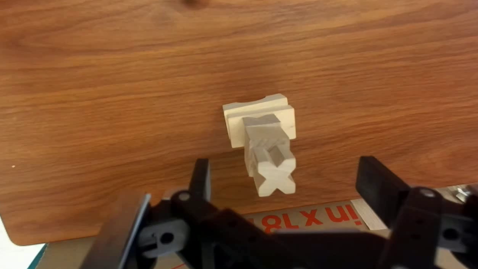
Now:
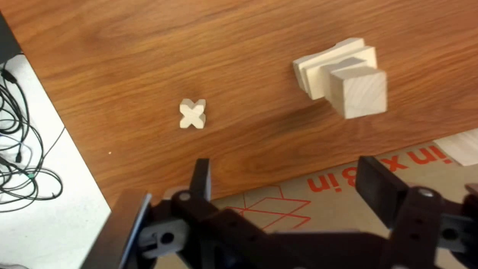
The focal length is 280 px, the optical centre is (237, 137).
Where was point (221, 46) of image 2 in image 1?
[153, 78]
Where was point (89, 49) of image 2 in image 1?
[8, 54]
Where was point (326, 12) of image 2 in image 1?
[260, 65]
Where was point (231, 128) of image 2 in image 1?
[153, 160]
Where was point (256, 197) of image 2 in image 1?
hidden
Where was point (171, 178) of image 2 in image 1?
[81, 203]
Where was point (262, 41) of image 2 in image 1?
[195, 80]
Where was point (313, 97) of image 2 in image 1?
[233, 145]
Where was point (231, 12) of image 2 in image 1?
[167, 47]
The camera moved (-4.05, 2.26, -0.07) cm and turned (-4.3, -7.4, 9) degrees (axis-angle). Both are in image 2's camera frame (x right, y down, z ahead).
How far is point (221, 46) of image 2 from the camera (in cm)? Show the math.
Match in image 1: (153, 78)
Lens distortion: small
Without the rotation = (153, 78) rotated by (4.3, 7.4, -9) degrees = (180, 69)
Shift in x = 180 - 221 = -41 px
Pixels from centre = 180 - 237 = -57 px
Depth = (focal length * move right - pixels from centre * move ahead) / shift = (280 * (-4.05) - (-57) * (-0.07)) / (-41) = (-1134 - 3.99) / (-41) = -1137.99 / (-41) = 27.8 cm
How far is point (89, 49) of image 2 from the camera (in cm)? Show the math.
Match in image 1: (8, 54)
Lens distortion: small
Without the rotation = (8, 54) rotated by (4.3, 7.4, -9) degrees = (49, 71)
Shift in x = 49 - 89 = -40 px
Pixels from centre = 49 - 237 = -188 px
Depth = (focal length * move right - pixels from centre * move ahead) / shift = (280 * (-4.05) - (-188) * (-0.07)) / (-40) = (-1134 - 13.16) / (-40) = -1147.16 / (-40) = 28.7 cm
